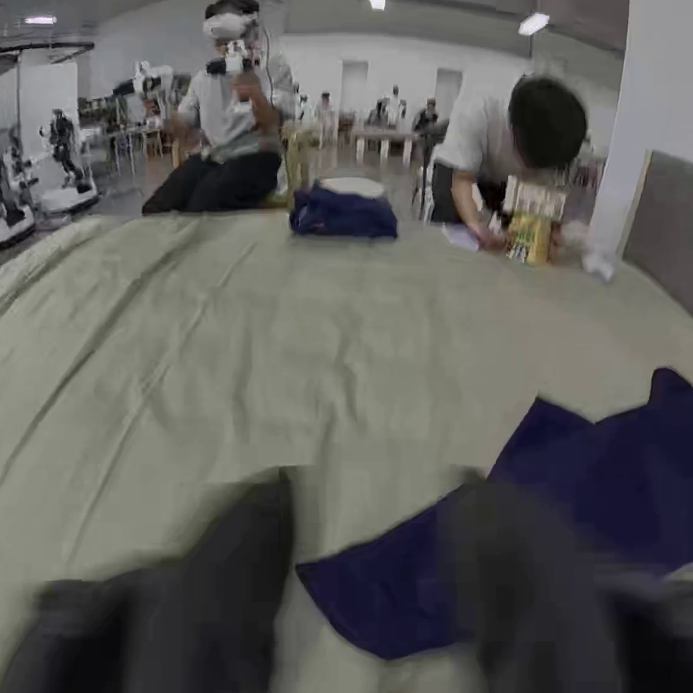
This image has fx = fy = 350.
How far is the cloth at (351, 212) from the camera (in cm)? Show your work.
Real size ~ 24.9 cm
Edge pixels: (292, 208), (394, 215)
Size in the image = sqrt((394 - 292)**2 + (215 - 208)**2) = 102 px
Distance from the camera = focal length * real size / size in the image = 350 * 24.9 / 102 = 85.4 cm
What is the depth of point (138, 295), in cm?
53.9
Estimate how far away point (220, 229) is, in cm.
83.2
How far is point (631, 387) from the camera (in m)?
0.444
